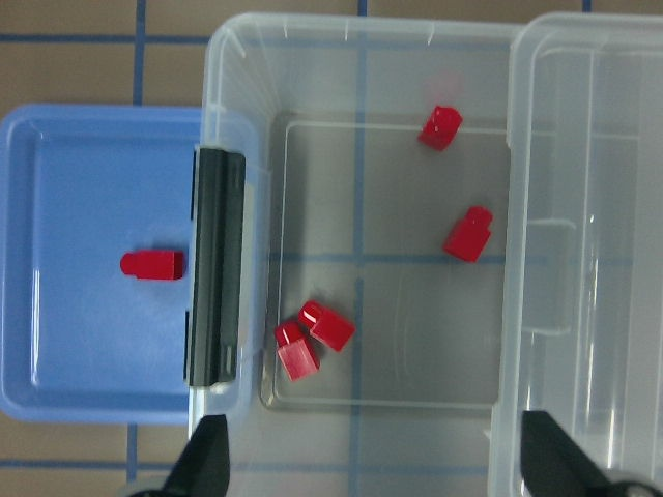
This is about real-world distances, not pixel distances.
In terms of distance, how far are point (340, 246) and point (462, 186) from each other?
0.478 ft

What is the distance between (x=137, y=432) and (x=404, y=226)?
36.2 cm

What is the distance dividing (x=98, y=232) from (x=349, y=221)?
0.267m

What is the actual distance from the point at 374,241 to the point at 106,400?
0.328 meters

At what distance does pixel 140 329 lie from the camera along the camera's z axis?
1.681 feet

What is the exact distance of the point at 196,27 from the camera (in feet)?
1.679

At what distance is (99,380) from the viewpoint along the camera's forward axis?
1.681 ft

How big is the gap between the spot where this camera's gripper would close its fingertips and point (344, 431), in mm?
381

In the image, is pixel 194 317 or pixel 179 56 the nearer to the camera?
pixel 194 317

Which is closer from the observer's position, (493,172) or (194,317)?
(194,317)

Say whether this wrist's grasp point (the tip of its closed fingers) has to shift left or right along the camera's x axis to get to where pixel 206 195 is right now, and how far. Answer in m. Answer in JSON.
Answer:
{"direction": "left", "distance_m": 0.102}

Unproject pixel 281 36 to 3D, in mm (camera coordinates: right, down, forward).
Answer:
(-40, -162, 364)

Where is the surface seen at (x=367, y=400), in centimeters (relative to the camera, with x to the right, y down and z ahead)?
(3.5, 16.1, 51.5)

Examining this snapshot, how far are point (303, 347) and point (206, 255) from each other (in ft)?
0.577

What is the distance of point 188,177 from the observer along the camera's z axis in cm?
51.1

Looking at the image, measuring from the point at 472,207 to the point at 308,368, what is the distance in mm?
234

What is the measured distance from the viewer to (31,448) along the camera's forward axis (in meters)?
0.514

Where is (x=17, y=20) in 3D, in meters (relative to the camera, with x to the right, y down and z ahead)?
(-0.338, -0.246, 0.508)

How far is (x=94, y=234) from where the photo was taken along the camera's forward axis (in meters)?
0.511

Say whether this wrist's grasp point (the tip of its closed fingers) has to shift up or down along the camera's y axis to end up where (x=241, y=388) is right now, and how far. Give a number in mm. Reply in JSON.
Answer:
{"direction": "down", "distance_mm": 67}

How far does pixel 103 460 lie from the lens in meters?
0.515

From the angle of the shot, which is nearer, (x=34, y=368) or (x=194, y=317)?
(x=194, y=317)

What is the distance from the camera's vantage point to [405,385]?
515mm

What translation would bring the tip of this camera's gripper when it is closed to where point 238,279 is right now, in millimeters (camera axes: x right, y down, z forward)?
(-83, -36, 193)

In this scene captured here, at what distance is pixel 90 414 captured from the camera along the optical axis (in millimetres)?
490
